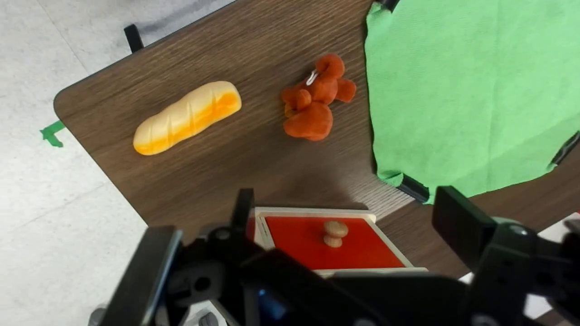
true width of the yellow bread-like toy near (188, 117) - 32 mm
depth reading for the round wooden knob - 310 mm
max dimension of the yellow bread-like toy near (188, 117) - 101 mm
the orange plush toy near (312, 107) camera range - 296 mm
